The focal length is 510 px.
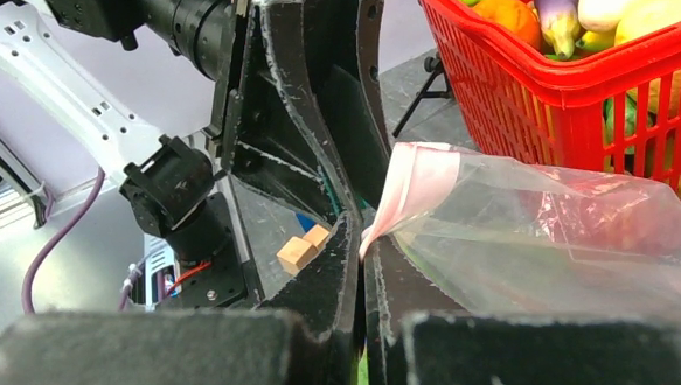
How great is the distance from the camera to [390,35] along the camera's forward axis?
88.0cm

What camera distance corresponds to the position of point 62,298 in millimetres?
659

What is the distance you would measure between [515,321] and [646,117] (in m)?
0.32

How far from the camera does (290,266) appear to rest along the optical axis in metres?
0.54

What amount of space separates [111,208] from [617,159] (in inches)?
27.60

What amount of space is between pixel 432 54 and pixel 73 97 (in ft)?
1.77

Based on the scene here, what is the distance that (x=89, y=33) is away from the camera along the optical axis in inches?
13.03

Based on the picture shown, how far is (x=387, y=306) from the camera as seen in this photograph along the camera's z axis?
8.1 cm

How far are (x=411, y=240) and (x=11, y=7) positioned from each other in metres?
0.51

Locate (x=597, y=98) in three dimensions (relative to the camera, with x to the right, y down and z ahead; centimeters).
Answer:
(14.0, -5.1, 26.5)

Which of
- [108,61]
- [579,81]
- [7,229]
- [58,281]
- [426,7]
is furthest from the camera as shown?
[7,229]

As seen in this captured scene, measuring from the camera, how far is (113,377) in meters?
0.03

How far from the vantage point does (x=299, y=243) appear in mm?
544

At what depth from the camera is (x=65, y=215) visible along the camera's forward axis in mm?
809

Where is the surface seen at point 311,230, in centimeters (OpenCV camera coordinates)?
(-3.1, 4.1, 55.8)

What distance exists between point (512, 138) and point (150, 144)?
13.96 inches

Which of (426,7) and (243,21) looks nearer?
(243,21)

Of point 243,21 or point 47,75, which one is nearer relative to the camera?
point 243,21

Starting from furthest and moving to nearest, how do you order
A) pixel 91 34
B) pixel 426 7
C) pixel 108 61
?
pixel 108 61 → pixel 426 7 → pixel 91 34

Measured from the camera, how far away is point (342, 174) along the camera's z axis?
240mm

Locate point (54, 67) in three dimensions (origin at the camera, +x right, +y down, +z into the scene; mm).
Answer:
(-272, -120, 488)

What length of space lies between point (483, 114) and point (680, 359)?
46.9 cm
